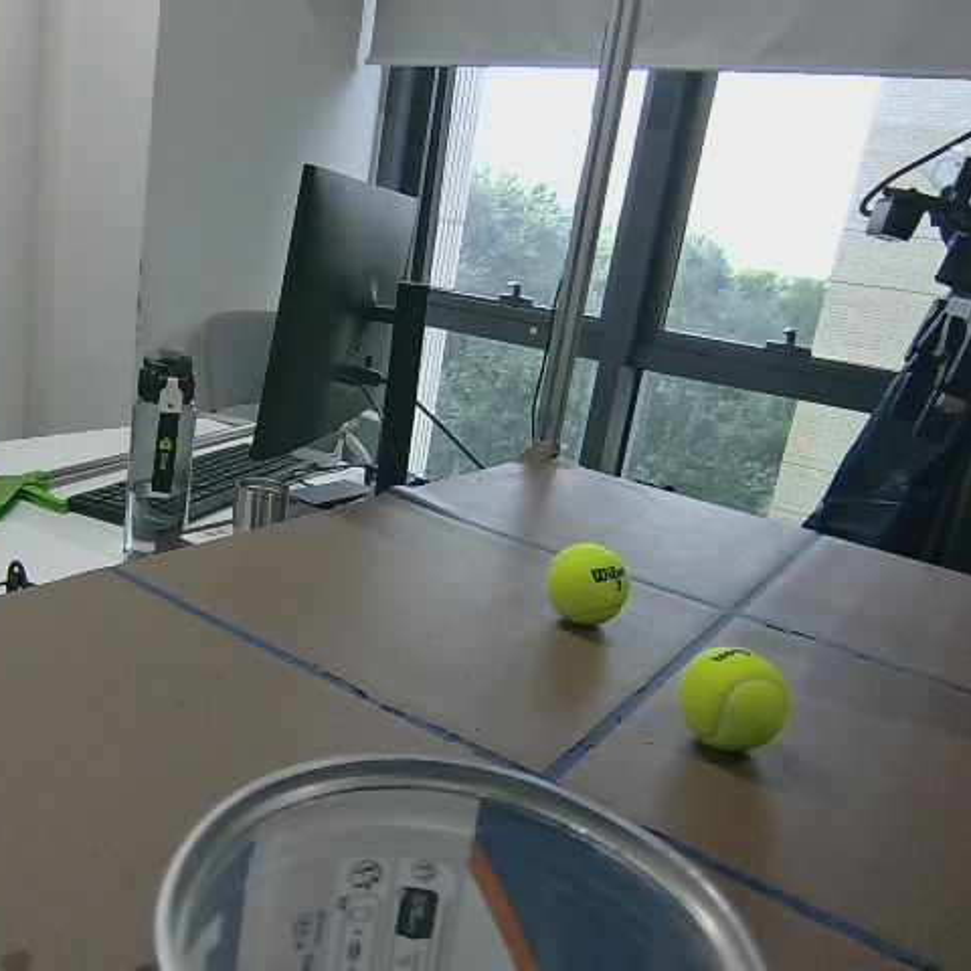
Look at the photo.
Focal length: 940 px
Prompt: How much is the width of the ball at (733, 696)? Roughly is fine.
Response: 7 cm.

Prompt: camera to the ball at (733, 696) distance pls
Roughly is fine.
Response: 59 cm.

